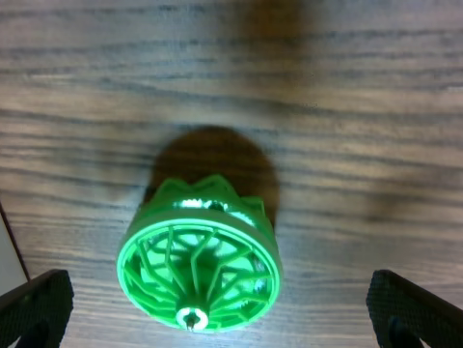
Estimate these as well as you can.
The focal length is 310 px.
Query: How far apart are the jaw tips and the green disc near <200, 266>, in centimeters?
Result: 1
